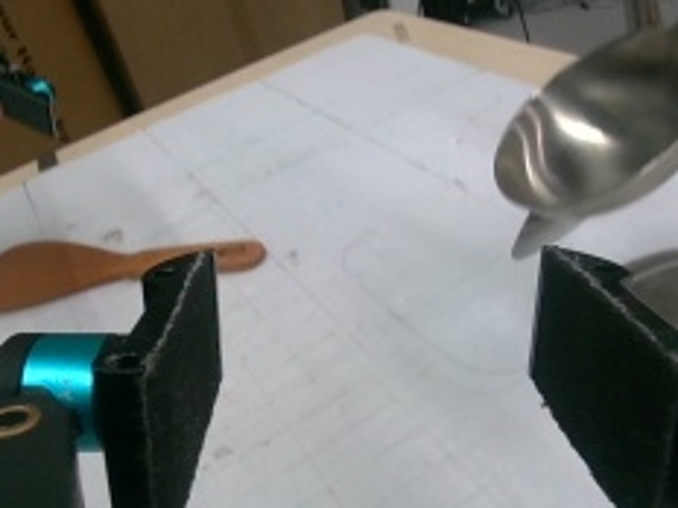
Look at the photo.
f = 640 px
**From the camera, how far is point (293, 74)?**
I'd say 64.4 cm.

**From the camera, how far is point (314, 340)?**
I'd say 33.3 cm.

**From the camera, how far is point (311, 442)?**
I'd say 28.1 cm.

**From the camera, how far is point (439, 375)?**
I'd say 29.6 cm.

**From the camera, how far is point (173, 328)?**
I'd say 8.1 cm.

